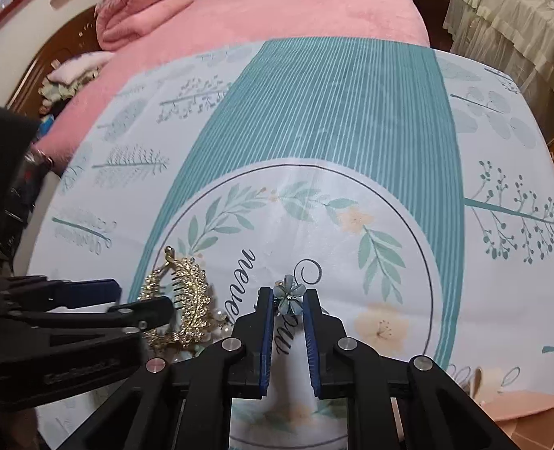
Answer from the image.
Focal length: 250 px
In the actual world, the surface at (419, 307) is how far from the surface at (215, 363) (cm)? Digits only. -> 11.5
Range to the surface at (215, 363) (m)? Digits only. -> 0.068
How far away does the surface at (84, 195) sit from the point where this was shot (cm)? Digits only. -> 24.5
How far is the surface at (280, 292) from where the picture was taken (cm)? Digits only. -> 13.7
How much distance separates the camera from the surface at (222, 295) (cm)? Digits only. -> 15.2
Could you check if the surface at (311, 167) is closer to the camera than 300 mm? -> Yes.
